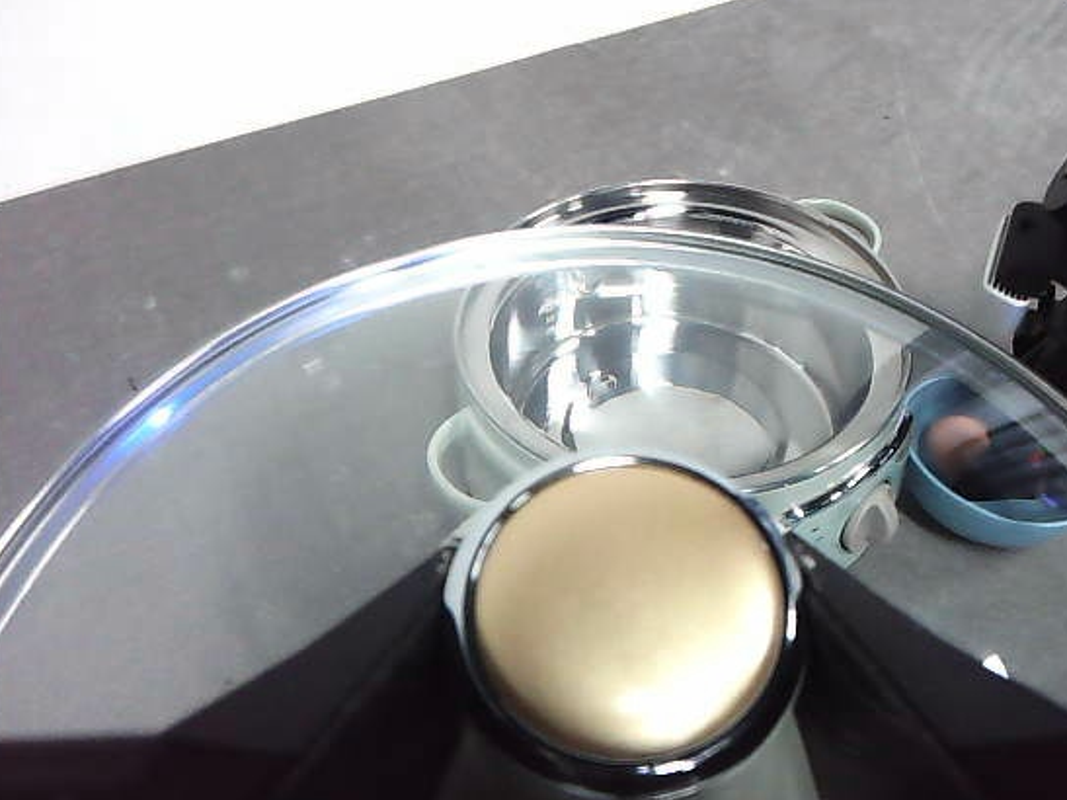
What's the minimum gripper opening that fits around the brown egg in cm?
~3.5 centimeters

How far into the scene is the lid at [262, 492], counting from the camera in cm?
~51.7 centimeters

